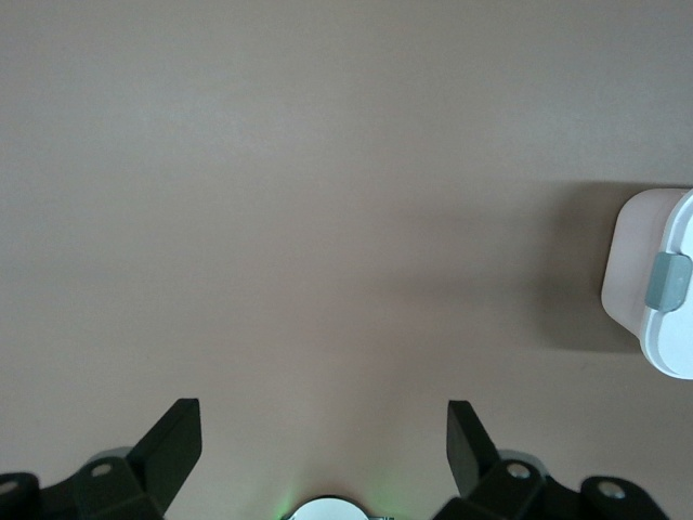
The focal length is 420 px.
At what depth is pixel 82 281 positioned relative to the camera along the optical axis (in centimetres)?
62.4

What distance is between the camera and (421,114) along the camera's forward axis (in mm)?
567

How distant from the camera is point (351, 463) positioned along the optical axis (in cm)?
69.8

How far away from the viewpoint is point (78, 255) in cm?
61.4

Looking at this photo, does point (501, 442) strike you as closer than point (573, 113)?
No

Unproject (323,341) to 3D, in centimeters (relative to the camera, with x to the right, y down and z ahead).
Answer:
(-4.1, 11.8, 64.6)

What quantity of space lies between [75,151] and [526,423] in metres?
0.795

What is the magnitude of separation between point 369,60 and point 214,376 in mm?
518

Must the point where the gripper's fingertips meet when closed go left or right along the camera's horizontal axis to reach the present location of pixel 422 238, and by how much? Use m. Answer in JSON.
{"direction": "right", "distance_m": 0.116}

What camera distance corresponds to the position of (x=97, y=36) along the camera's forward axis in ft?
1.789

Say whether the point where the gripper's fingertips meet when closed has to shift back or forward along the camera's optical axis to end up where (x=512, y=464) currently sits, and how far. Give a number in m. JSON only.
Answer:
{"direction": "back", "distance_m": 0.057}

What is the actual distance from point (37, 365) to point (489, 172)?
2.459 feet

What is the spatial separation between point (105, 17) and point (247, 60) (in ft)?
0.620

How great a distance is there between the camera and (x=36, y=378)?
66.2cm

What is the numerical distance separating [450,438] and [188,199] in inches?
21.41

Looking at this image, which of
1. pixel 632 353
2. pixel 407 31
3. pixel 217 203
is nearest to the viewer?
pixel 407 31

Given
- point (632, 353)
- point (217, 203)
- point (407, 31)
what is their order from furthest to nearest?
point (632, 353) → point (217, 203) → point (407, 31)

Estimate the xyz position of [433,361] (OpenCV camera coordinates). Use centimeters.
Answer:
(13.0, 15.0, 65.3)

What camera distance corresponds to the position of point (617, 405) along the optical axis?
67.0 centimetres

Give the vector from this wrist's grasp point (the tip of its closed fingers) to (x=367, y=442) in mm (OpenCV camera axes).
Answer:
(39, 230, 523)

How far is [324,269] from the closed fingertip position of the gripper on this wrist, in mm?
458

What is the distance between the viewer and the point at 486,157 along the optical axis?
580 mm

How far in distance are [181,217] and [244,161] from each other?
4.81 inches

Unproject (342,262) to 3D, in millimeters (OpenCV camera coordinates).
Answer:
(-11, -3, 616)

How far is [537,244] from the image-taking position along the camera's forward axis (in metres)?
0.608

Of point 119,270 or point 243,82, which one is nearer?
point 243,82
